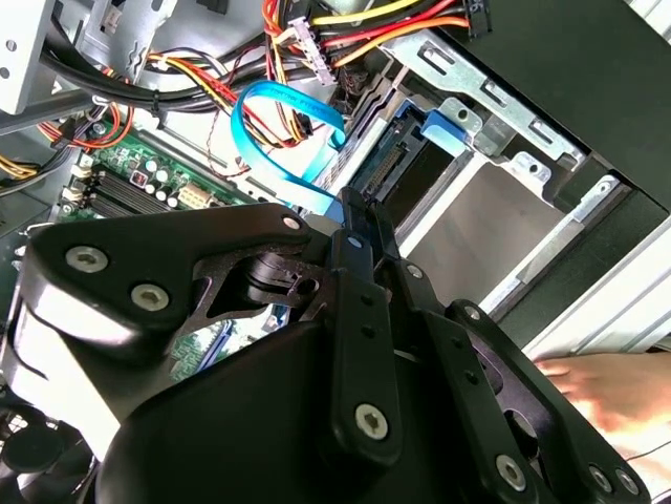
how far away is the spot at pixel (653, 150) from the spot at pixel (604, 374)
In cm, please.
31
For this image, determine the depth of the spot at pixel (225, 48). In cm, please.
28
What depth does the camera see the spot at pixel (454, 307) at, in cm?
12
